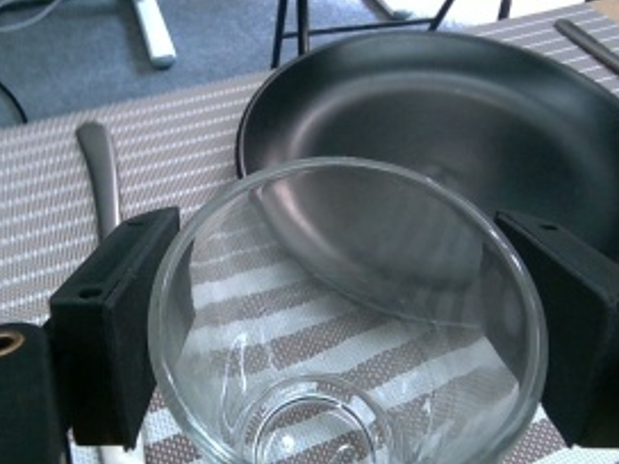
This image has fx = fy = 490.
From where the picture was taken, the spot at pixel (44, 123) is about 11.2 inches away.
Relative to the camera, the plate at (490, 126) sits at a depth of 11.0 inches.
From the lens, the spot at pixel (67, 342) is about 2.7 inches away.
The distance between the camera and the knife at (101, 169) comes out to 10.0 inches.
The estimated distance from the plate at (490, 126) to the knife at (101, 169) is 8.4 inches.
The distance between the lens and the spot at pixel (71, 199) is 9.8 inches.
Of the pair the spot at pixel (595, 103) and the spot at pixel (597, 335), the one farther out is the spot at pixel (595, 103).
